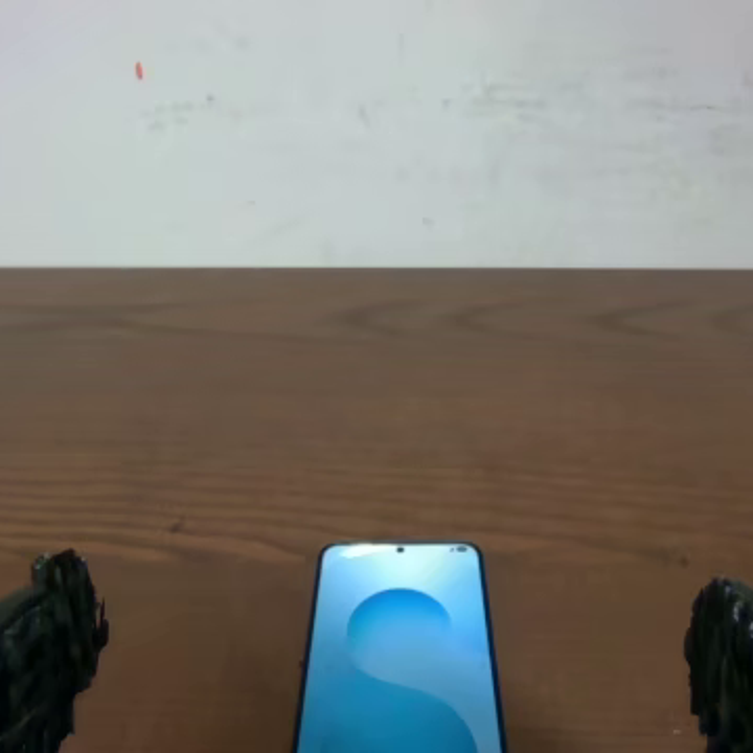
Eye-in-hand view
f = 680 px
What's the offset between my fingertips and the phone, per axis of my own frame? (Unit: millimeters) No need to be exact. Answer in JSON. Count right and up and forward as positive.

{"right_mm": 3, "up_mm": -149, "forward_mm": 110}

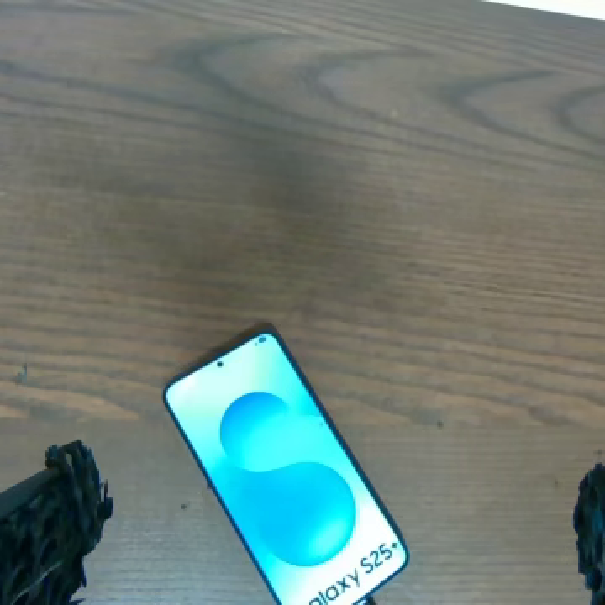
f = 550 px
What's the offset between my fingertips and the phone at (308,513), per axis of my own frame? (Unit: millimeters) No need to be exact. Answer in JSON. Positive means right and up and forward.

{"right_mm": -17, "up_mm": -168, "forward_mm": 151}

